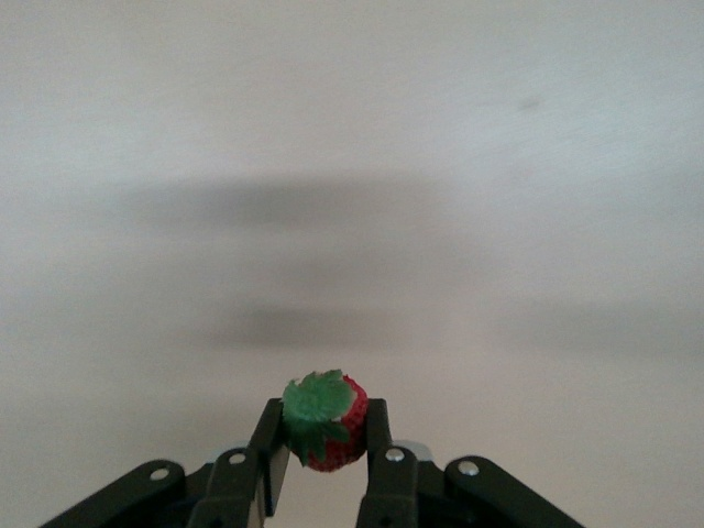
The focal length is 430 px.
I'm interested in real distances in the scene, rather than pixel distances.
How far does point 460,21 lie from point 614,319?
20.9cm

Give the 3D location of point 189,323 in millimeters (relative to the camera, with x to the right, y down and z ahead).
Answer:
(-123, 43, 316)

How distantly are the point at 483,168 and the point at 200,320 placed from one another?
0.224 m

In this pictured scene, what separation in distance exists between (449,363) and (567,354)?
0.255ft

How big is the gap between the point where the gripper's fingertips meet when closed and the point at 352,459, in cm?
2.7

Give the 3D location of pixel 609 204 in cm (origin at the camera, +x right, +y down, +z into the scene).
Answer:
(15.6, -3.8, 25.8)

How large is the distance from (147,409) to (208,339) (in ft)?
0.279

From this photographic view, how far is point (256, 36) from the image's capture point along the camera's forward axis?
0.265 meters

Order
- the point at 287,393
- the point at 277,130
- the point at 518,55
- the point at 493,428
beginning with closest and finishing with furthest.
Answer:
1. the point at 287,393
2. the point at 518,55
3. the point at 277,130
4. the point at 493,428

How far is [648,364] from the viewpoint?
277 mm

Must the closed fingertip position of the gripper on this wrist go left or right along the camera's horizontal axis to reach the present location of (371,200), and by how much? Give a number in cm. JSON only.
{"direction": "right", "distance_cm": 2.2}

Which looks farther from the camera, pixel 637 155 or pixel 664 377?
pixel 664 377

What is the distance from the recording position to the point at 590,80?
24.5cm

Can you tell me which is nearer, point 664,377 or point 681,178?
point 681,178

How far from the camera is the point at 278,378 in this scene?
0.315 metres

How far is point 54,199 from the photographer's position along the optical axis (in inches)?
12.17

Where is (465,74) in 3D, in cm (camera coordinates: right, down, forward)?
(6.6, -11.5, 25.3)

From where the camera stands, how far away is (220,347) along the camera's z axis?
0.317 meters

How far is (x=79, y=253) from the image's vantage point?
316 mm

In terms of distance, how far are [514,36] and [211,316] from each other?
10.61 inches

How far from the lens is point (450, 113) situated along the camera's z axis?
259mm

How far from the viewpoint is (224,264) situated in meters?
0.302

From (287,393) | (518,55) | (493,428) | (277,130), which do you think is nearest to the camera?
(287,393)

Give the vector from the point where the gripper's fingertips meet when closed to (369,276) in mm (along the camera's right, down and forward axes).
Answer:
(20, -52, 125)

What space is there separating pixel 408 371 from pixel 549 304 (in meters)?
0.105

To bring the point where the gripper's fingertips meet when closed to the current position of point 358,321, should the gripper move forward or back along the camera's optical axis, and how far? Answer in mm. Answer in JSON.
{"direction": "forward", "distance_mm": 133}
